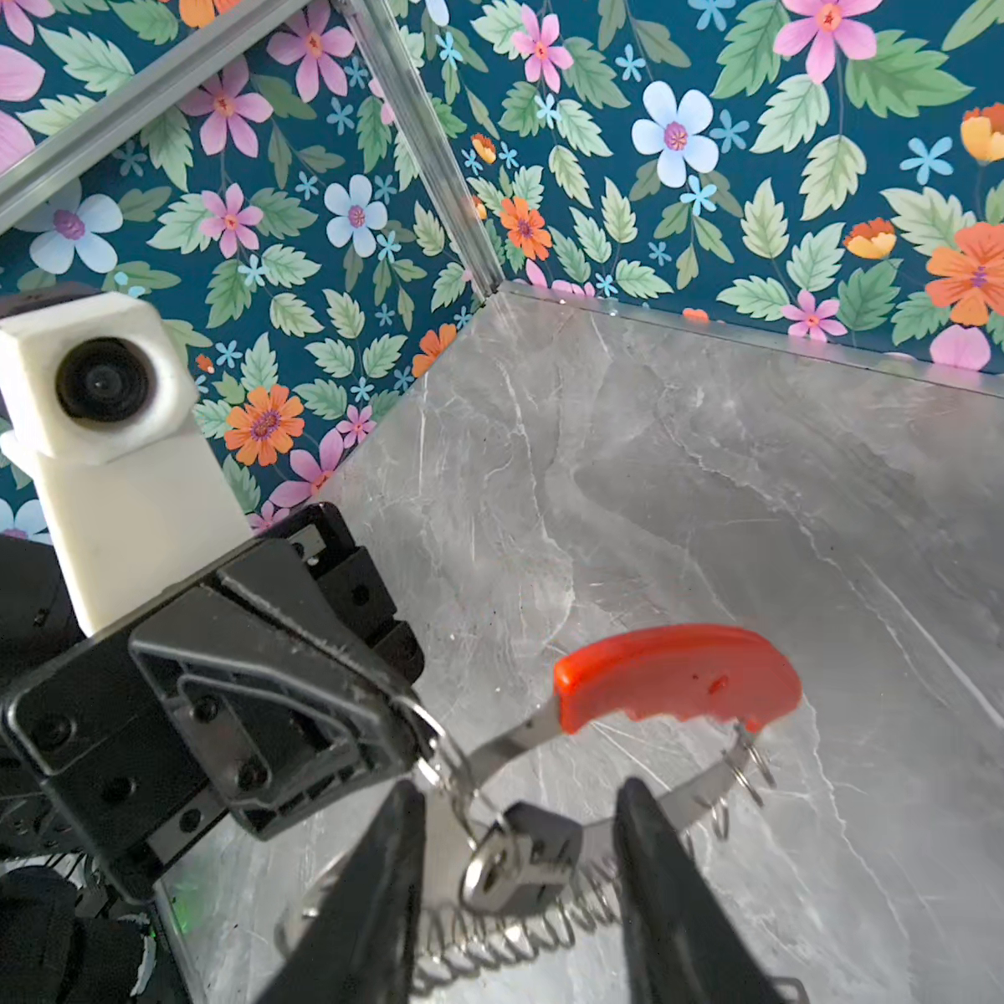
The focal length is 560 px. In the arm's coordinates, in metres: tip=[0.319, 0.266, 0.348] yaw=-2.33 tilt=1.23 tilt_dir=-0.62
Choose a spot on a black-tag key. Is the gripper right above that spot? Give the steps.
Black-tag key: pixel (528, 856)
Where the gripper would land: (728, 961)
Offset right in the image: about -0.004 m
Offset up in the image: about -0.003 m
Image right, in the arm's axes = (cos(yaw), sin(yaw)) = (cos(-2.33), sin(-2.33)) = (-0.688, -0.725)
Image up, in the arm's axes = (-sin(yaw), cos(yaw)) = (0.725, -0.688)
Move = offset right * image right + offset up * image up = -0.004 * (-0.688, -0.725) + (-0.003) * (0.725, -0.688) = (0.001, 0.005) m
Target = tip + move = (0.319, 0.266) + (0.001, 0.005) = (0.320, 0.271) m
Length of the move = sqrt(0.001^2 + 0.005^2) = 0.005 m
Lined up (within 0.02 m)? 0.005 < 0.02, so yes
